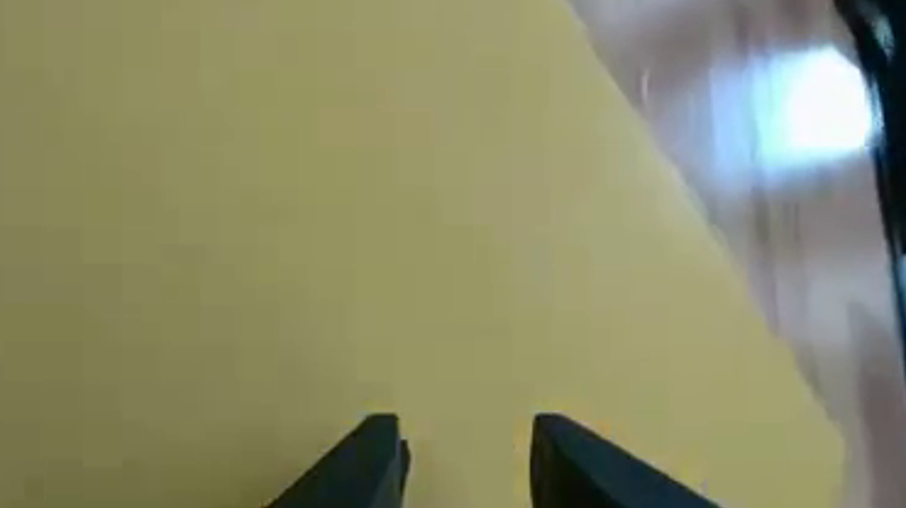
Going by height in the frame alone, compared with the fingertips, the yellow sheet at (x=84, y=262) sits higher.
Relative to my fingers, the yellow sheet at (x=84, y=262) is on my left.
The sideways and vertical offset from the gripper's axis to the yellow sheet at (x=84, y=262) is 5.3 cm to the left and 2.6 cm up.
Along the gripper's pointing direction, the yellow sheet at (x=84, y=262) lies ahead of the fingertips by 0.5 cm.
